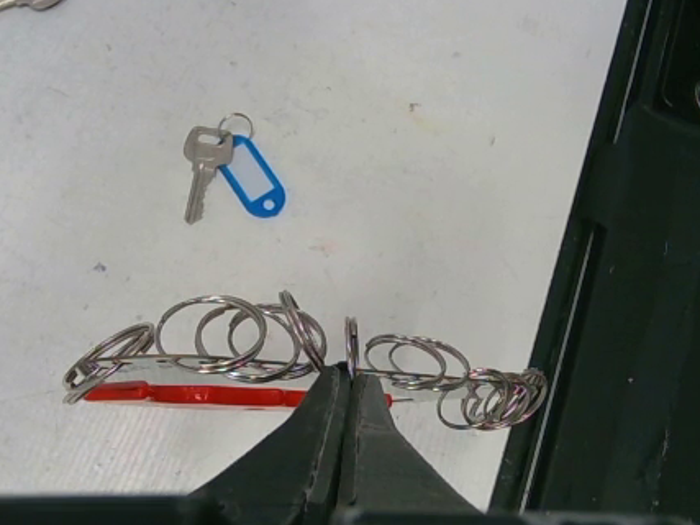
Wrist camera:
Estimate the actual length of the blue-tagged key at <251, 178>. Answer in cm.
Approximately 4.1 centimetres.

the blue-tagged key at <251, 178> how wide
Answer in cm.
Approximately 2.2 centimetres.

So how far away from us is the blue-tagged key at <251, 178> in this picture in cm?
Approximately 33.5 centimetres.

